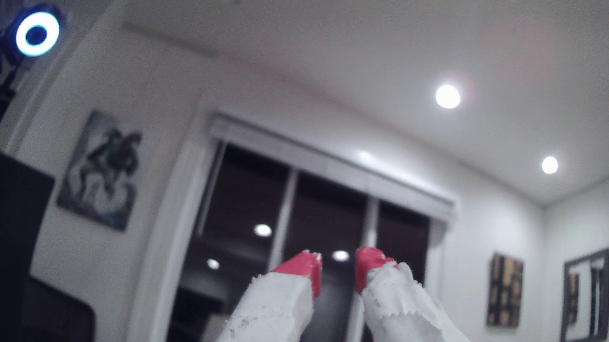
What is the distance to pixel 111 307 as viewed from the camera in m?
1.10

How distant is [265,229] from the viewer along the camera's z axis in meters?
1.47

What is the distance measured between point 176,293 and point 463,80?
1.41 meters

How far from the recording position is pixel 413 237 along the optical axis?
1706 millimetres

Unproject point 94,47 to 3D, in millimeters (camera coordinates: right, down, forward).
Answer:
(-1015, -593, 1379)

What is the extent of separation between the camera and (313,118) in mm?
1735

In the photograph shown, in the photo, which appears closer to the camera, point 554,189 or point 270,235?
point 270,235

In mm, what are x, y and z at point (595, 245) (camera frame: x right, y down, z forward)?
(1645, 399, 1723)

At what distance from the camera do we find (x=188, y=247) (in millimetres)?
1323

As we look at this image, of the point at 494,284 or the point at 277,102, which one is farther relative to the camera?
the point at 494,284

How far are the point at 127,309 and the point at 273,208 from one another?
2.331 feet

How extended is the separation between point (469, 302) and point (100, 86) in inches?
77.42

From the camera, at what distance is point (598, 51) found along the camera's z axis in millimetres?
1124

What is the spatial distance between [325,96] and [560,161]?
4.482 ft

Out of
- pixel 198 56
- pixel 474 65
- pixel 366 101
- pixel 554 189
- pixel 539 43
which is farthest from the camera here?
pixel 554 189

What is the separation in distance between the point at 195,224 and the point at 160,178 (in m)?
0.22

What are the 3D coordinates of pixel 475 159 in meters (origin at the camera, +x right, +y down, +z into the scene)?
(0.845, -0.109, 1.989)

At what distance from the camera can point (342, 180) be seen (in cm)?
163.6

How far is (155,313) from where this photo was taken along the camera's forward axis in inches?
45.82

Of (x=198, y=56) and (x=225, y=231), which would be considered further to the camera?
(x=198, y=56)

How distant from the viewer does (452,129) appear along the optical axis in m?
1.82

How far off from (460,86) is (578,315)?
4.811 ft

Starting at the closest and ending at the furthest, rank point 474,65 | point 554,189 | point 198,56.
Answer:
point 474,65 → point 198,56 → point 554,189
